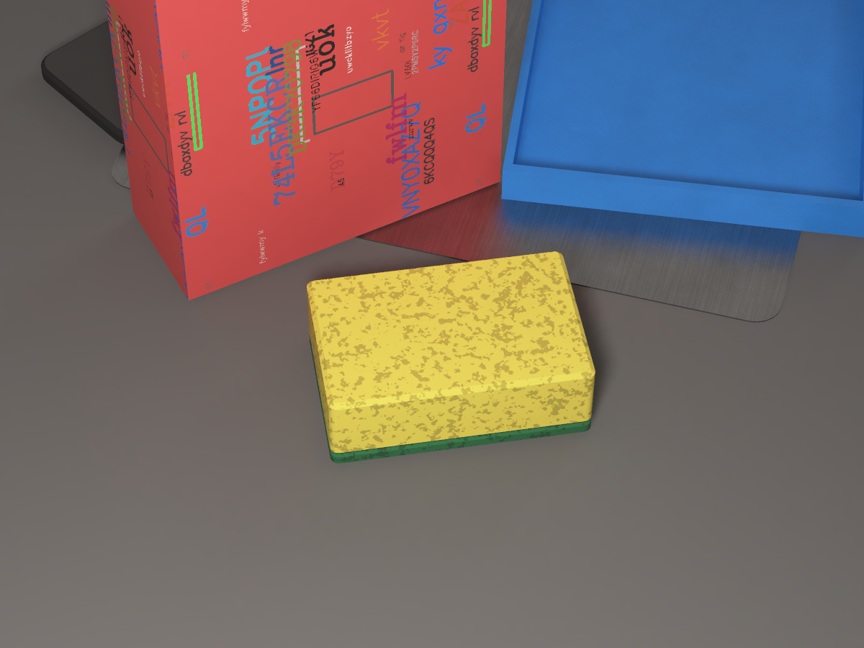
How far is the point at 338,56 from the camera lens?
0.974 metres

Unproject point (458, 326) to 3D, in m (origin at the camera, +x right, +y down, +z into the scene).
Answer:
(0.011, 0.001, 0.976)

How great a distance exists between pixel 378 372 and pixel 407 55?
0.138m

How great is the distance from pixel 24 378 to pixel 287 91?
0.169 meters

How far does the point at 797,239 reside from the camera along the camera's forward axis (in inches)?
41.76

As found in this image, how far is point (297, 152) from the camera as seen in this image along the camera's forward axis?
1.002 meters

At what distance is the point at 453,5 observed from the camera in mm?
987

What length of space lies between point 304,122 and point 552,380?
0.153 metres

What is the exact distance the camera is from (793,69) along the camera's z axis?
1.131 meters

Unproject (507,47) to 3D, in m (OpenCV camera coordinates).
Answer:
(0.037, -0.134, 1.145)

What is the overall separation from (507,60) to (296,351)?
8.21 inches

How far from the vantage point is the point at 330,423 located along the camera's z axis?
957 millimetres

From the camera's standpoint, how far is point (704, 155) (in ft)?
3.581

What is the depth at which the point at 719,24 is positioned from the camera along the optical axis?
1.152 meters

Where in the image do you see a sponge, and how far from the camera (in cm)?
(449, 356), 96.5 cm
